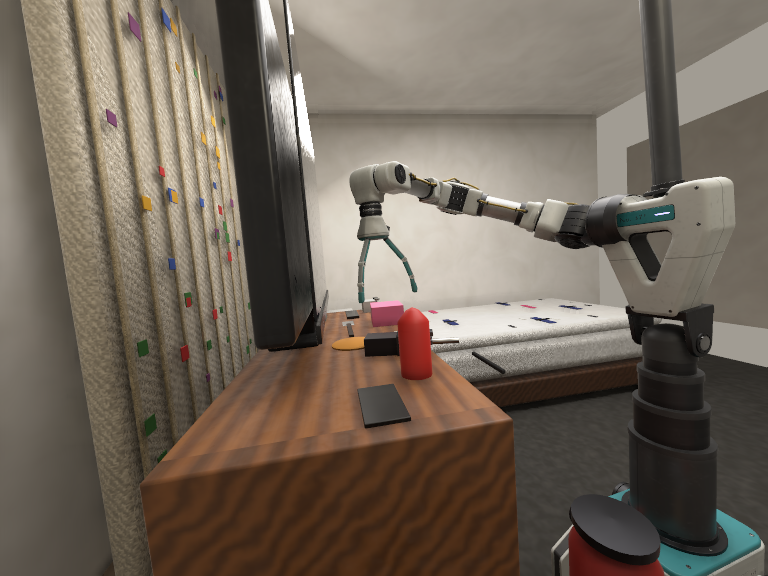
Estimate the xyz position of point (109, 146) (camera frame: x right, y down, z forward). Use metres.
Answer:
(-0.929, -0.479, 1.015)

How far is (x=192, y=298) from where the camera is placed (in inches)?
59.20

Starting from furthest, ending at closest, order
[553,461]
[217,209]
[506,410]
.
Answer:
1. [506,410]
2. [217,209]
3. [553,461]

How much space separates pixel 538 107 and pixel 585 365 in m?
2.805

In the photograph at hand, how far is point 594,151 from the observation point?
11.980ft

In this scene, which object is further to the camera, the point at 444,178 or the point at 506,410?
the point at 444,178

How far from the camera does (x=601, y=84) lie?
9.708 ft

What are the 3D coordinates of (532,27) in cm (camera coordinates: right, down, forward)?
(105.8, -185.6, 213.6)

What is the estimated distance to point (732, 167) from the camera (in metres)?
3.690

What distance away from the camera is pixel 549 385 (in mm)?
2135

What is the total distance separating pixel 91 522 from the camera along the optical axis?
1021 millimetres

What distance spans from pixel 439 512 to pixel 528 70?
11.012 feet

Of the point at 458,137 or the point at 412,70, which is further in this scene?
the point at 458,137

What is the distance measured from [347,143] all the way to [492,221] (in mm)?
1841

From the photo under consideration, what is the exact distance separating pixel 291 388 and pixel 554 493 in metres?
1.426

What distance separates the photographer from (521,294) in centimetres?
361.8

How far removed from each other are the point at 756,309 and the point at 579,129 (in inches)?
119.11

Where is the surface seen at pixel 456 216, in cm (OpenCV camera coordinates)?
(82.6, -81.4, 341.5)

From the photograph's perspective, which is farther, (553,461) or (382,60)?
(382,60)

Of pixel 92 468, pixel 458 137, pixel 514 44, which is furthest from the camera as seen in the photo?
pixel 458 137

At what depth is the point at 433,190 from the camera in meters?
0.897

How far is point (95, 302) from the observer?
2.994 ft

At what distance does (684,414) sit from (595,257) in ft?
12.162
